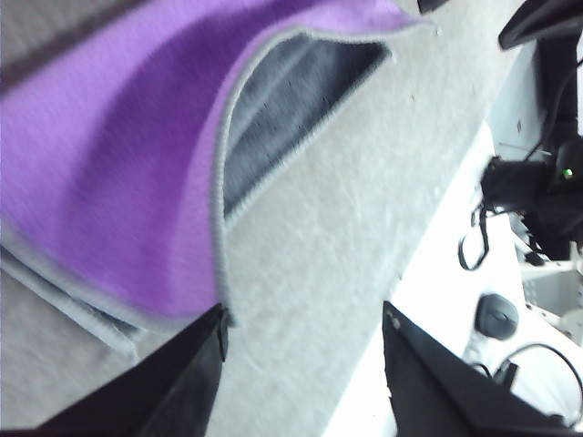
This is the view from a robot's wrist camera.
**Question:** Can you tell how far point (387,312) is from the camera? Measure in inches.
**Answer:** Maybe 4.8 in.

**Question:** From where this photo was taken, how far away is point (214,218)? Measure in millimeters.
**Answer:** 193 mm.

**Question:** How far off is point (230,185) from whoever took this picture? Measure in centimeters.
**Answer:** It's 21.8 cm away.

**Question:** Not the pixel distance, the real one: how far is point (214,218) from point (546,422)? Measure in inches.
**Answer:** Around 6.0 in, point to point.

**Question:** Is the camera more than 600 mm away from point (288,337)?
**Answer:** No.

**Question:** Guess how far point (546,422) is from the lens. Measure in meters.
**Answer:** It's about 0.070 m away.

